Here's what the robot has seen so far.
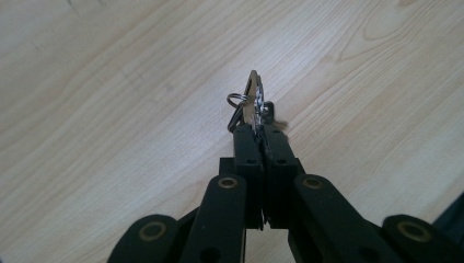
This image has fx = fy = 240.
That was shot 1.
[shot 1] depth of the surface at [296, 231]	7.4cm
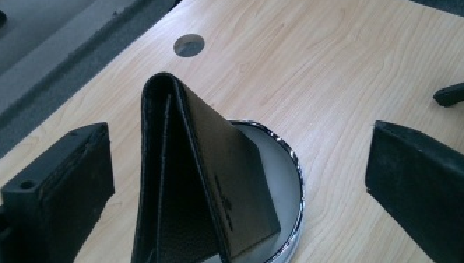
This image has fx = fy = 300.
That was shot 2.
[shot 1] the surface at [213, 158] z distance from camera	17.5cm
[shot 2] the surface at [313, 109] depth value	39.0cm
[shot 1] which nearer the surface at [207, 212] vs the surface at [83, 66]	The surface at [207, 212]
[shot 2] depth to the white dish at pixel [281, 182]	29.7cm
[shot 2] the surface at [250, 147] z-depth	27.8cm
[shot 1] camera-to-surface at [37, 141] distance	17.8cm
